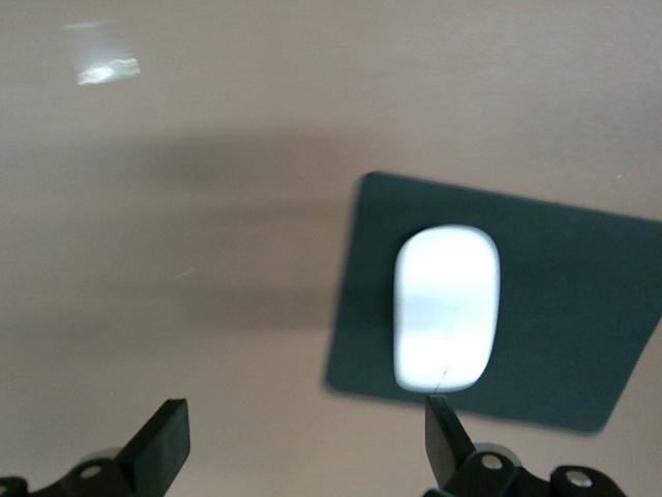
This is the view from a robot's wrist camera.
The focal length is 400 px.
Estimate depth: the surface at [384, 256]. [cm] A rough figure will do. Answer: Its depth is about 26 cm.
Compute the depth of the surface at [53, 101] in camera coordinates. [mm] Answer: Its depth is about 231 mm.
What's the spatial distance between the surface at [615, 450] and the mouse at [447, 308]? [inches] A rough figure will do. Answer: Estimated: 8 in.
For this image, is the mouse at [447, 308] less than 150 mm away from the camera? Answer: nope
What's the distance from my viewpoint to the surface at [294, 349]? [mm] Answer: Looks like 281 mm.
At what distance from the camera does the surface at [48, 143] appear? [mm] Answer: Its depth is about 240 mm.
